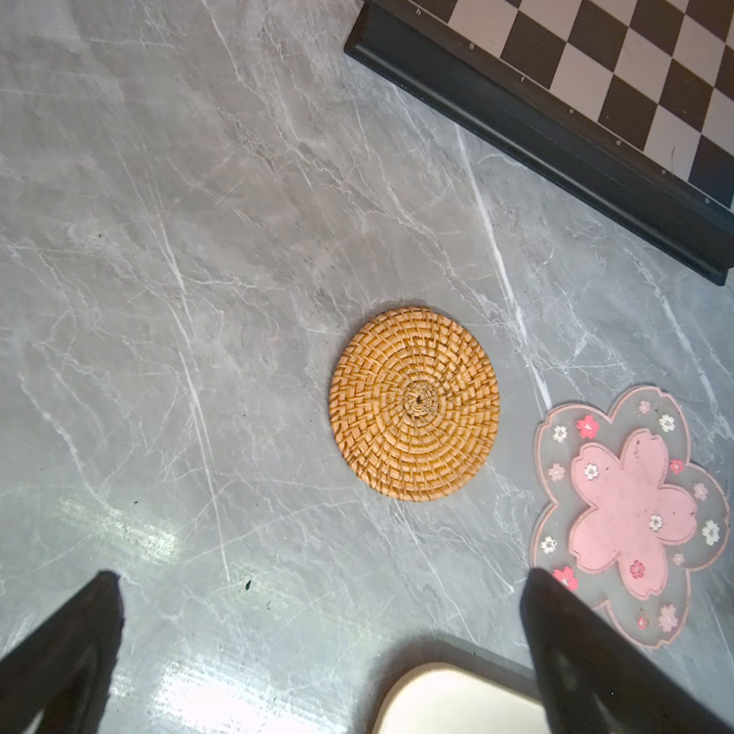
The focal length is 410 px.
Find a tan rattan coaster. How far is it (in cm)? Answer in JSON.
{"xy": [413, 391], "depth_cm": 24.7}
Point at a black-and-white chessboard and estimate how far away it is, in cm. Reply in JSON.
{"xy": [678, 72], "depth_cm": 26.9}
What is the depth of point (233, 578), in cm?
22.1
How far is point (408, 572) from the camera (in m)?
0.239
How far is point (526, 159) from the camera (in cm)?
28.0
